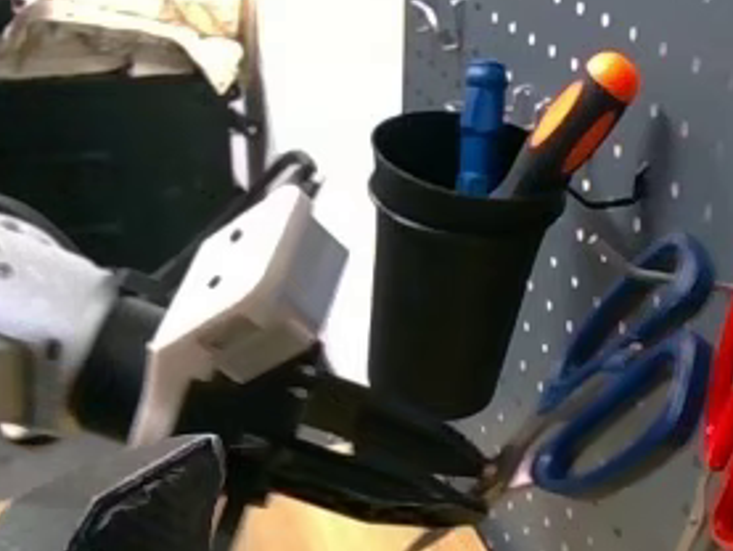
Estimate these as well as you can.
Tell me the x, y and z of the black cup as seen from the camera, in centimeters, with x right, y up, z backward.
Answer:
(-1.2, 5.9, -42.0)
